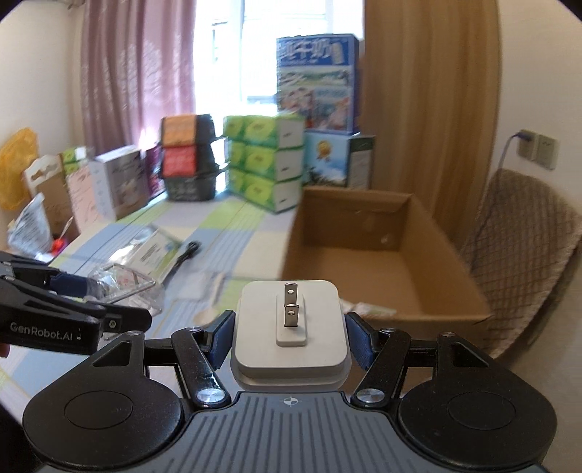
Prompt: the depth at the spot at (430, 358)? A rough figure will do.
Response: About 3 inches.

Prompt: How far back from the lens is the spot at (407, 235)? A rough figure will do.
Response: About 20 inches from the camera.

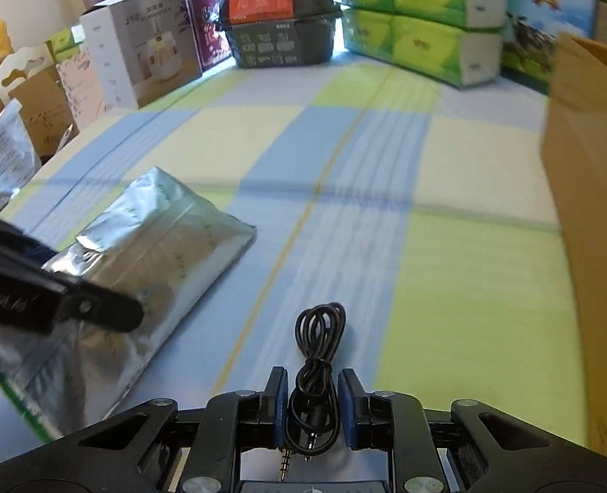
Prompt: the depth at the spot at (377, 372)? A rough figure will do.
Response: About 7 inches.

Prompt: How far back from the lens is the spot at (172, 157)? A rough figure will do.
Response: About 15 inches from the camera.

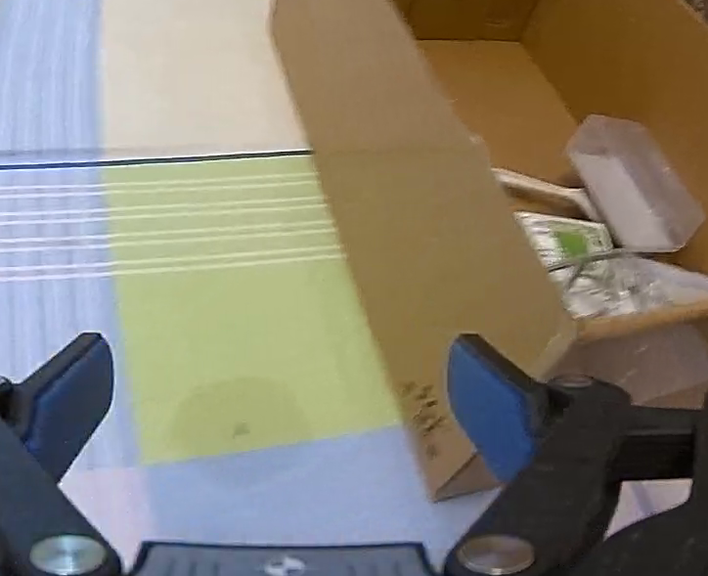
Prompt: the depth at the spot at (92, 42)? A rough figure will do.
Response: About 17 inches.

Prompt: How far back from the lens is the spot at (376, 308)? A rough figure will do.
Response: About 14 inches from the camera.

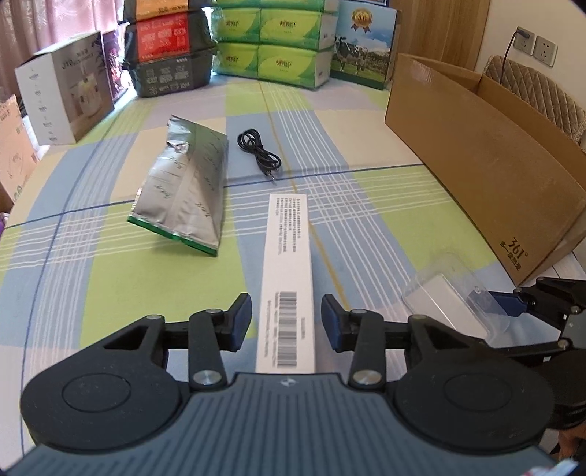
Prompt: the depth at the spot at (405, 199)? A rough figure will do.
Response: About 12 inches.

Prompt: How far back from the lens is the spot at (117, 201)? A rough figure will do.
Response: About 11 inches from the camera.

